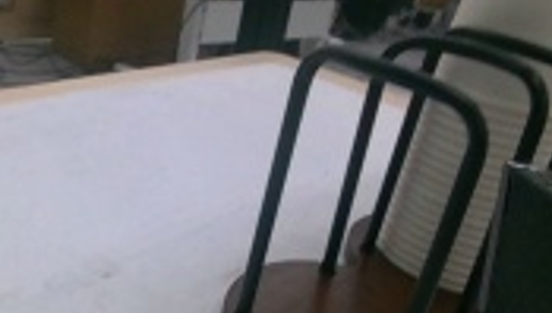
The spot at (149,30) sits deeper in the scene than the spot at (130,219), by 247.0cm.
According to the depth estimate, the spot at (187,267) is 33.5cm from the camera.
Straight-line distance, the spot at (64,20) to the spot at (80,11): 14.6cm.
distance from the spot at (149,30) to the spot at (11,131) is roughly 247.3cm
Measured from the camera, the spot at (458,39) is 29.3cm away.
